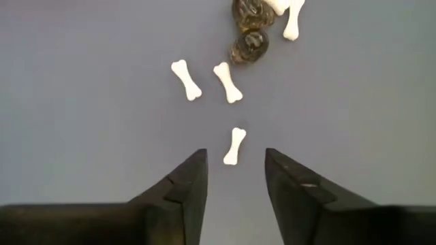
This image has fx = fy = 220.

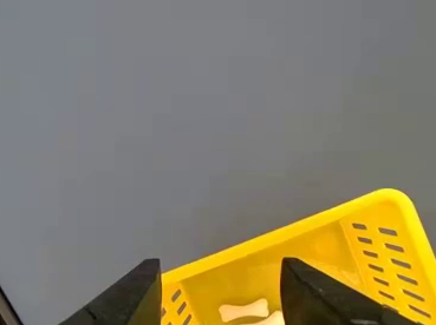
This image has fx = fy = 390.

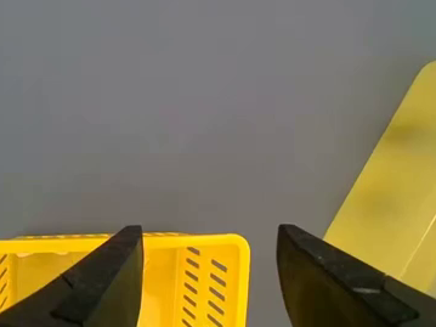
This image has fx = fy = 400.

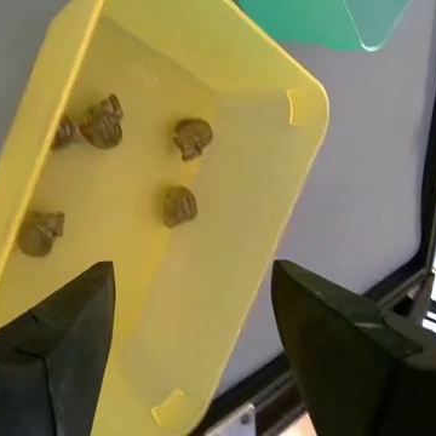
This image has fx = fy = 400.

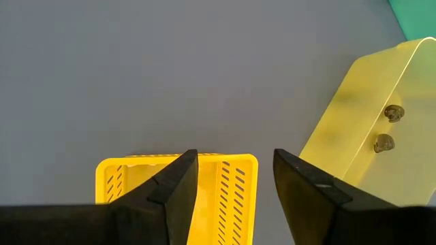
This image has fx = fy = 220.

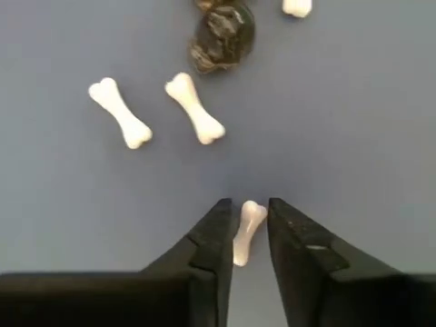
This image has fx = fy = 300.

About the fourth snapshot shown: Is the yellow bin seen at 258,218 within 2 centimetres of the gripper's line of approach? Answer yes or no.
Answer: no
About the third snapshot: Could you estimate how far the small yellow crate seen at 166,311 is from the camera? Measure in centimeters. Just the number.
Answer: 22.5
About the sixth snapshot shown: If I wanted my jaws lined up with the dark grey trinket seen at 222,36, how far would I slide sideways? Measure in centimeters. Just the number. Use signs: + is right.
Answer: -1.1
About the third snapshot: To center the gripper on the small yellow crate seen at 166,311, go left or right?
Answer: left
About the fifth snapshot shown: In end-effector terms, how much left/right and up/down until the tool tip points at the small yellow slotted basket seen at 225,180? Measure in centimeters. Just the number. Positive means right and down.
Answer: -0.3, 7.1
